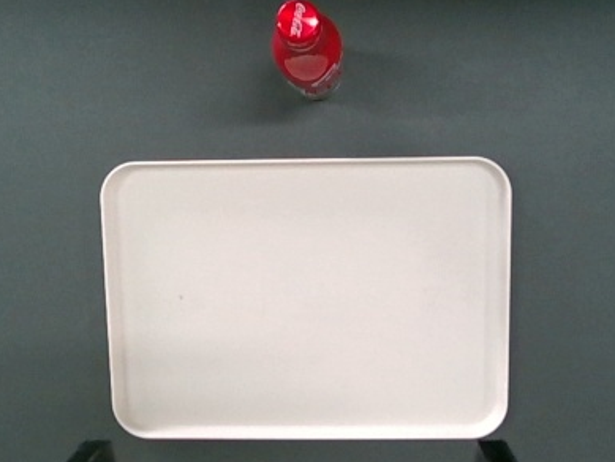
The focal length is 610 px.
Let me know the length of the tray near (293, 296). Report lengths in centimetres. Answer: 37.7 centimetres
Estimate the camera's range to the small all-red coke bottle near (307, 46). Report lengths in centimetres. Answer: 41.5 centimetres
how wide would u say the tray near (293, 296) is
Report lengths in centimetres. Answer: 26.5 centimetres
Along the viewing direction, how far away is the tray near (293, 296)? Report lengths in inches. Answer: 22.6 inches
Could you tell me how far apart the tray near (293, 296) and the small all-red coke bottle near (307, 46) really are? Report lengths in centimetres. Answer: 24.4 centimetres
